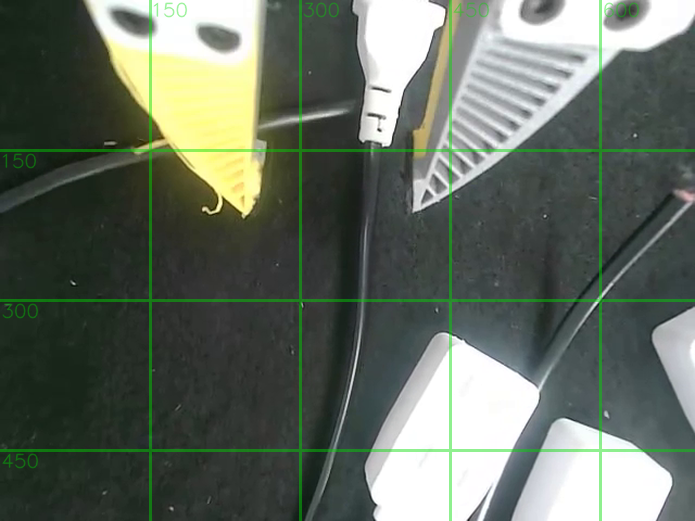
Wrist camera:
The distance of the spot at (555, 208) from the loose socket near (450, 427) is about 3 inches.
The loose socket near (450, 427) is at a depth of 5 inches.
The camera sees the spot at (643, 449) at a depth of 6 inches.
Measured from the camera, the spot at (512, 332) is 6 inches away.
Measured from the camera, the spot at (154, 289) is 6 inches away.
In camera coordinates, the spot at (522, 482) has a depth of 6 inches.
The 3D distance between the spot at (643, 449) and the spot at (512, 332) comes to 2 inches.
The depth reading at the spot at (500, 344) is 6 inches.
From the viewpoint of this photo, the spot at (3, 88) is 5 inches away.
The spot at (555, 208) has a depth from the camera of 6 inches.
